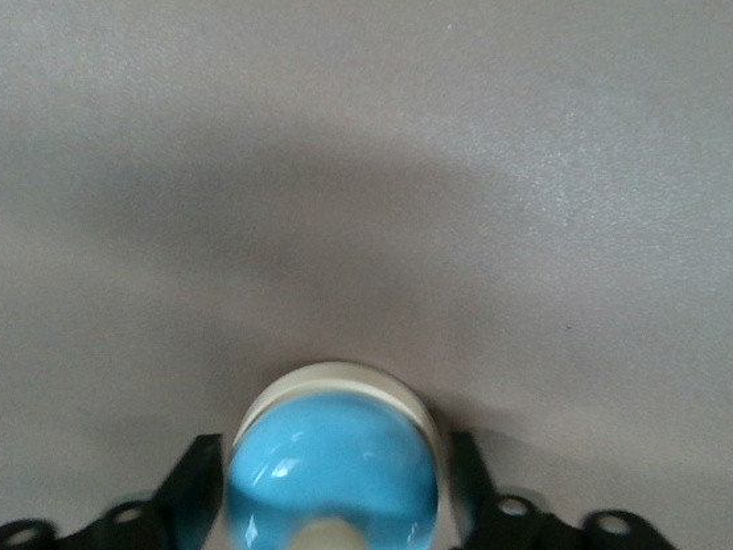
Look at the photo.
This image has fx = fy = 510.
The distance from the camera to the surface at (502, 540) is 10.0 cm.
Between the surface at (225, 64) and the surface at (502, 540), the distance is 13.7 cm.
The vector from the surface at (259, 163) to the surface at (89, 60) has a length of 5.8 cm.
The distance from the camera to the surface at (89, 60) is 14.6 cm.
